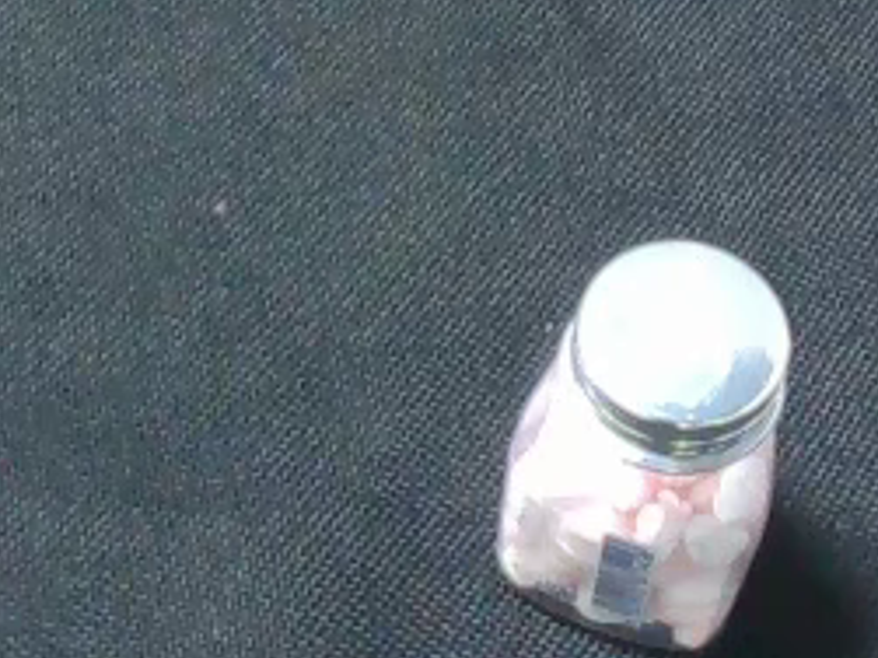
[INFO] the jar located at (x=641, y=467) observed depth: 0.309 m.
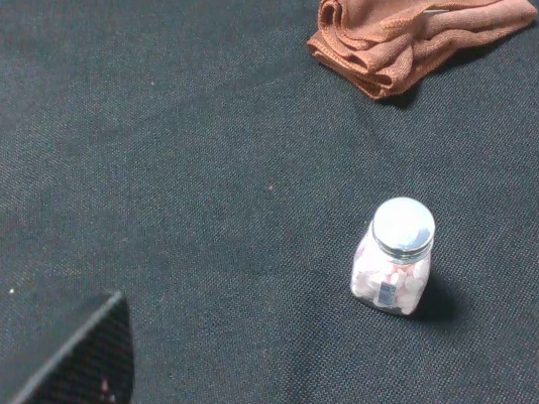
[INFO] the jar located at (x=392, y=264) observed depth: 0.310 m.
